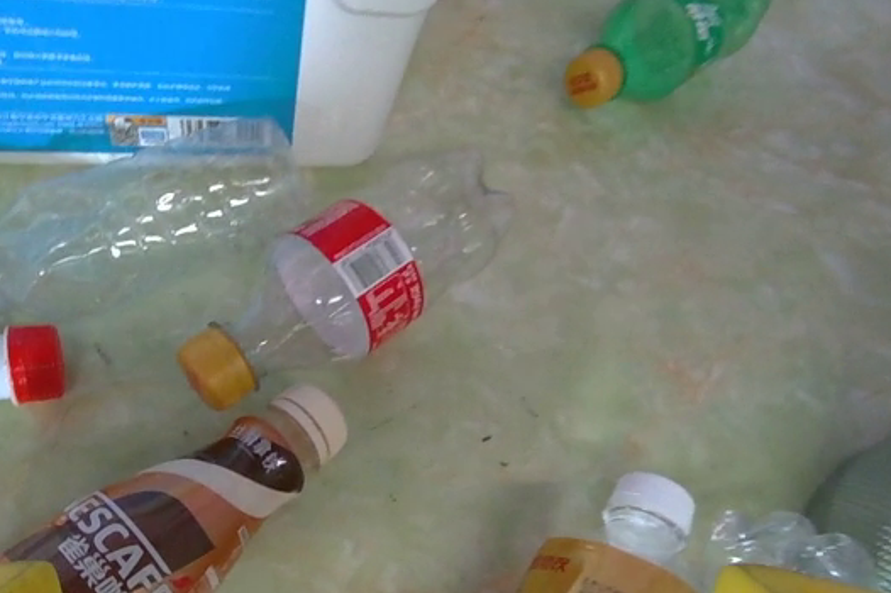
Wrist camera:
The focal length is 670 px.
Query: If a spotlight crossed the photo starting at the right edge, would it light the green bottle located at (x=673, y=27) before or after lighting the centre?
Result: before
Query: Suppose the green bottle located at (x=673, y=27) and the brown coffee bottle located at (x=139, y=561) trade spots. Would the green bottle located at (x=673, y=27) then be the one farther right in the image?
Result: no
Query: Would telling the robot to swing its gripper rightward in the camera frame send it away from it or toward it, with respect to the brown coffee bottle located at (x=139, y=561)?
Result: away from it
